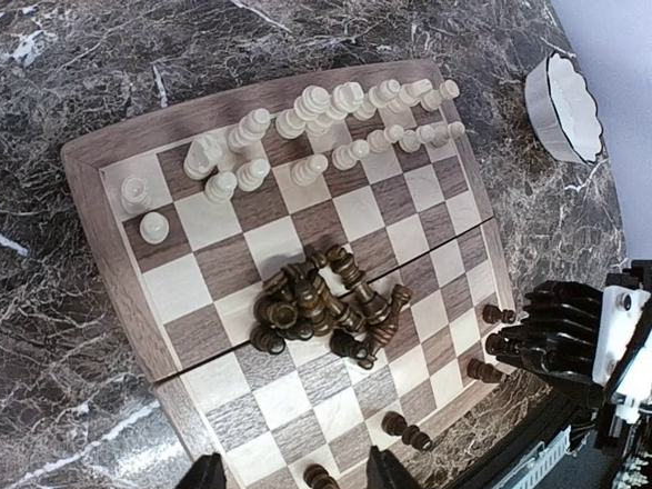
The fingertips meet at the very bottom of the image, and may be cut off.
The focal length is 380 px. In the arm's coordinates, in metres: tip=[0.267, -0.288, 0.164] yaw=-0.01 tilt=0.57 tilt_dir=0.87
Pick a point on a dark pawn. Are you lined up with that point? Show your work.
Dark pawn: at (266, 339)
Going straight down, the gripper lands at: (210, 368)
Error right in the picture ≈ 0.026 m
Error up in the picture ≈ 0.018 m
Picture right, in the arm's axes = (cos(yaw), sin(yaw)) = (cos(-0.01), sin(-0.01)) = (1.000, -0.010)
Picture up, in the arm's axes = (-sin(yaw), cos(yaw)) = (0.010, 1.000)
Move = error right * picture right + error up * picture up = 0.026 * (1.000, -0.010) + 0.018 * (0.010, 1.000) = (0.026, 0.018) m
New position = tip + move = (0.267, -0.288) + (0.026, 0.018) = (0.293, -0.270) m
Distance to move = sqrt(0.026^2 + 0.018^2) = 0.032 m
Lined up (within 0.02 m)? 0.032 >= 0.02, so no
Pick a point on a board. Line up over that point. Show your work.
Board: at (411, 213)
Going straight down, the gripper lands at: (210, 368)
Error right in the picture ≈ 0.141 m
Error up in the picture ≈ 0.092 m
Picture right, in the arm's axes = (cos(yaw), sin(yaw)) = (cos(-0.01), sin(-0.01)) = (1.000, -0.010)
Picture up, in the arm's axes = (-sin(yaw), cos(yaw)) = (0.010, 1.000)
Move = error right * picture right + error up * picture up = 0.141 * (1.000, -0.010) + 0.092 * (0.010, 1.000) = (0.142, 0.091) m
New position = tip + move = (0.267, -0.288) + (0.142, 0.091) = (0.409, -0.197) m
Distance to move = sqrt(0.142^2 + 0.091^2) = 0.169 m
Lined up before the move (within 0.02 m)? 0.169 >= 0.02, so no
